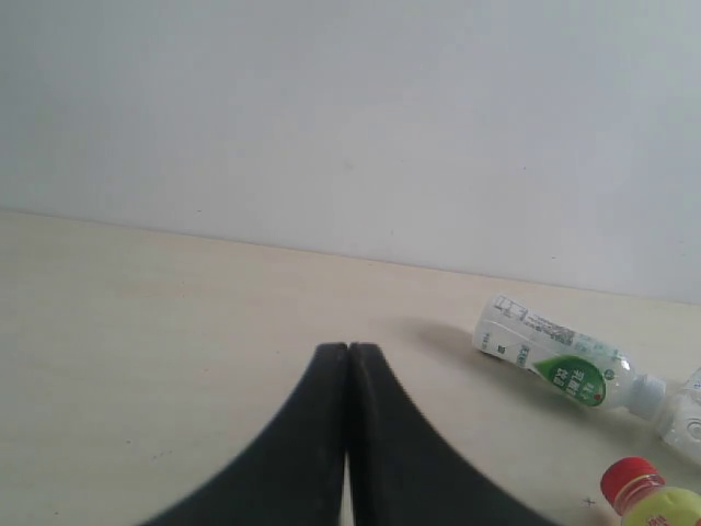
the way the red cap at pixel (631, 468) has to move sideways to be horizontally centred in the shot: left.
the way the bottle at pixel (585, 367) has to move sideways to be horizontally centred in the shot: left.
